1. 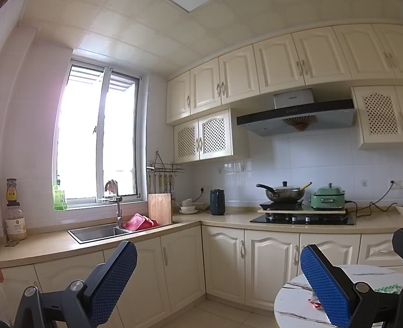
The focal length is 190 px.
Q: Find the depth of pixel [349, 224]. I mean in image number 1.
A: 104 cm or so.
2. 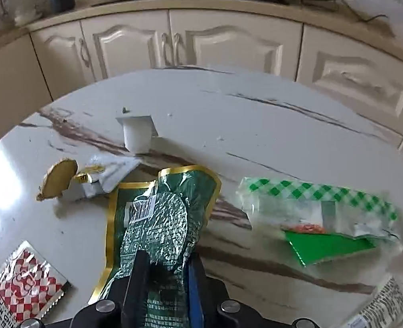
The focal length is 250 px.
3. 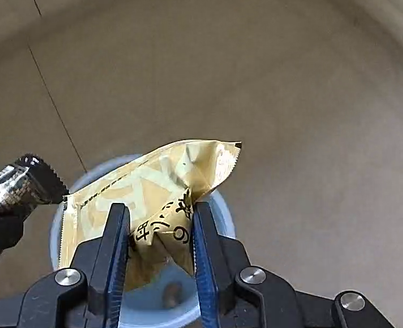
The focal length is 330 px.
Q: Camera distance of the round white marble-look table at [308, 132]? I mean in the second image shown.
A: Maybe 27 cm.
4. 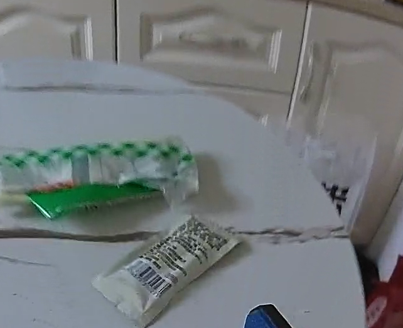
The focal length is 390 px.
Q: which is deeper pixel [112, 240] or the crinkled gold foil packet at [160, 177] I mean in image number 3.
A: the crinkled gold foil packet at [160, 177]
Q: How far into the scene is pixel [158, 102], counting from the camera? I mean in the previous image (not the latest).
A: Maybe 84 cm.
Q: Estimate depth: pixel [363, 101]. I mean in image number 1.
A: It's roughly 115 cm from the lens.
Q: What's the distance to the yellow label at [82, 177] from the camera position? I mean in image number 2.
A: The depth is 19 cm.
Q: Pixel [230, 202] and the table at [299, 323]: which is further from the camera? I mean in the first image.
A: Pixel [230, 202] is farther.
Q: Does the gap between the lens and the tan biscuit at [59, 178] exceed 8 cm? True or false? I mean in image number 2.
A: true
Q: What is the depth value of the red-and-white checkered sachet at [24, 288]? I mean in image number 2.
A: Maybe 13 cm.
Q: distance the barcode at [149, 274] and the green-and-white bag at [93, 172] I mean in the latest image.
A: Best guess: 8 cm.
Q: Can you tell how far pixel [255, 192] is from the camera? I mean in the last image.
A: Somewhere near 28 cm.
